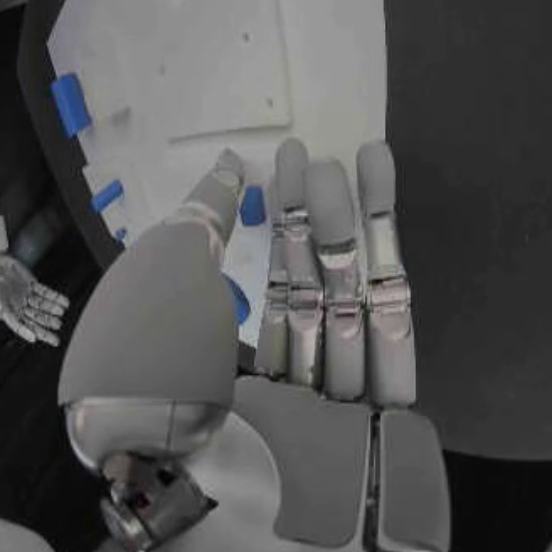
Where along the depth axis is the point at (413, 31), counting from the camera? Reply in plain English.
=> I'd estimate 6.6 centimetres.
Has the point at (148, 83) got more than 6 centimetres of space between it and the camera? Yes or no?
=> Yes
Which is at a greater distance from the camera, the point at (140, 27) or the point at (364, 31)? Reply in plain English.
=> The point at (140, 27) is further away.
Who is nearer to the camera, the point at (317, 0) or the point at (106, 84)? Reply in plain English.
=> The point at (317, 0), it seems.
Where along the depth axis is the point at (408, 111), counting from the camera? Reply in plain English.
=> That's 8.9 centimetres.
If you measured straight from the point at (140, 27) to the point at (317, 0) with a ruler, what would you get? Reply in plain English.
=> Straight line: 12.6 centimetres.
